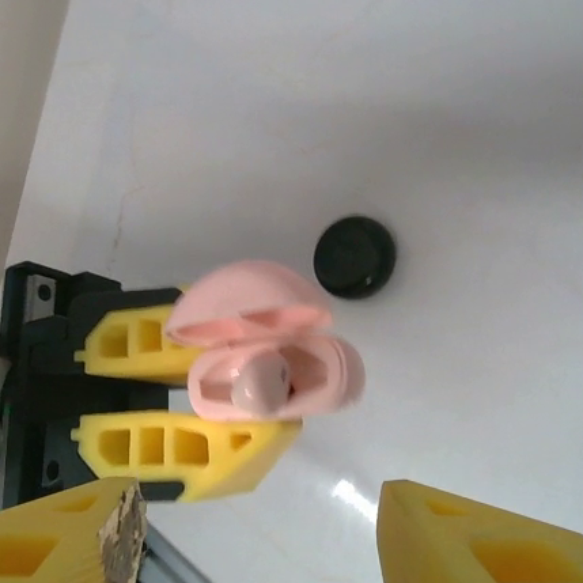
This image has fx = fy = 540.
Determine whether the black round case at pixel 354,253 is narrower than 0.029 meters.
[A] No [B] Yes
A
